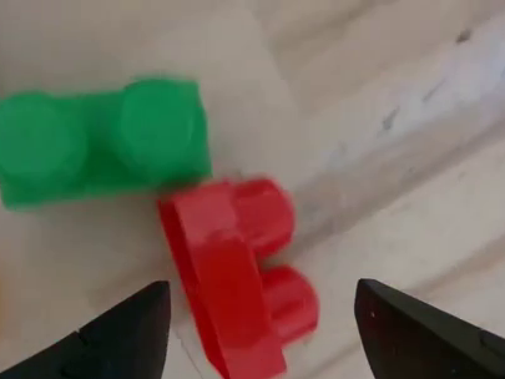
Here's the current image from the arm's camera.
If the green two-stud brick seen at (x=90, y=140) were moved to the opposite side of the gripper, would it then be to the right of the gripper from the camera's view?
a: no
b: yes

b

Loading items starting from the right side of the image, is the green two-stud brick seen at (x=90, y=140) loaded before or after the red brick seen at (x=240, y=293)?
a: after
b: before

a

